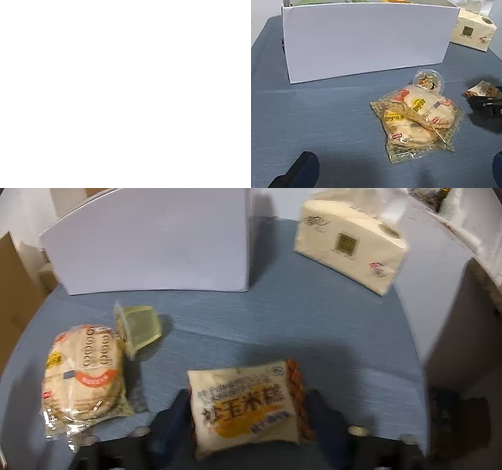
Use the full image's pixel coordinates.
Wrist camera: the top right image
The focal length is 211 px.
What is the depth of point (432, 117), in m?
0.24
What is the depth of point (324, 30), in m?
0.25
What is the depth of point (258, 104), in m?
0.24
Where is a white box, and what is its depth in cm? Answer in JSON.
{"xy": [363, 36], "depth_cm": 29.0}
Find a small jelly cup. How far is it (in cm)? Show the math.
Pixel: (428, 79)
Opposite edges: (415, 73), (444, 87)
Apparent span = sqrt((444 - 415)^2 + (87 - 73)^2) = 32 px
Real span ≈ 4.7 cm
Distance = focal length * real span / apparent span = 211 * 4.7 / 32 = 31.0 cm
